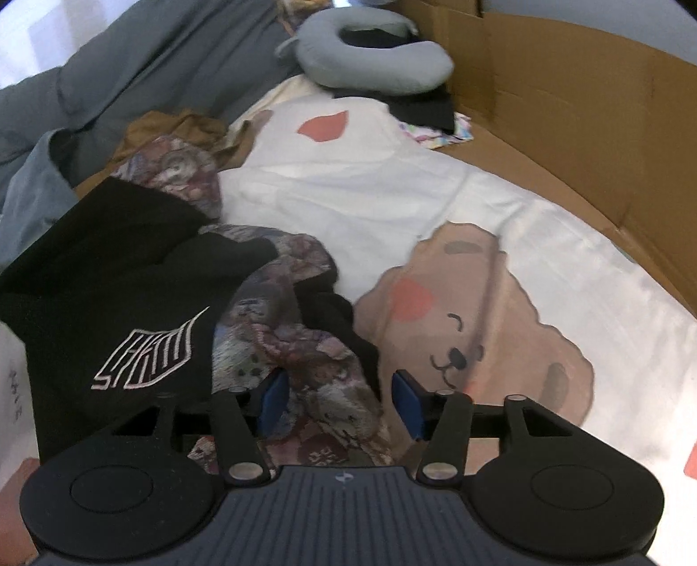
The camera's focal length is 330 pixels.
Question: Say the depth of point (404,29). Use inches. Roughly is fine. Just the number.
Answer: 20

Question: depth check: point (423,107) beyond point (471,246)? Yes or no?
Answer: Yes.

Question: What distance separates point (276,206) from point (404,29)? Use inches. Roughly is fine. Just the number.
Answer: 19

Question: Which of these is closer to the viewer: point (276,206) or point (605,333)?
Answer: point (605,333)

